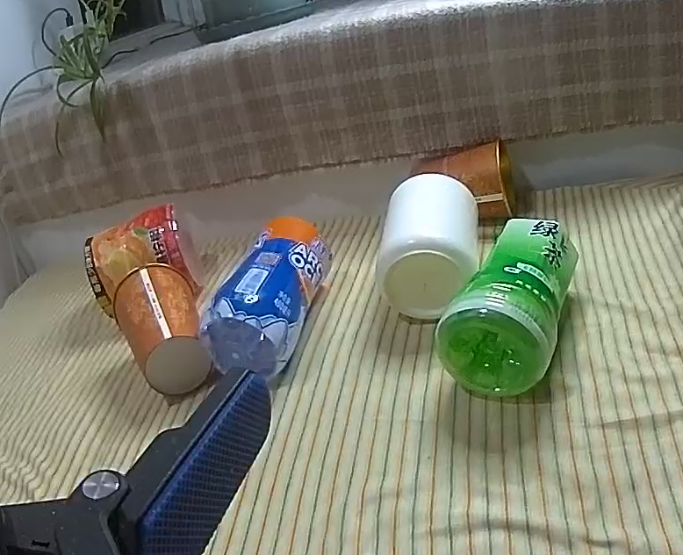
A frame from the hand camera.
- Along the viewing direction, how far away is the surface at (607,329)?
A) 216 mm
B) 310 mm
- B
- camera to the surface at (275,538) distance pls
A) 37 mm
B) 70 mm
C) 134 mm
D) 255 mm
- D
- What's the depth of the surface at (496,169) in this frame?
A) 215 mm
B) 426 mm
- B
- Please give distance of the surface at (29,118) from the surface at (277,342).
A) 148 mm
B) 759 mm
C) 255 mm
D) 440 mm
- D
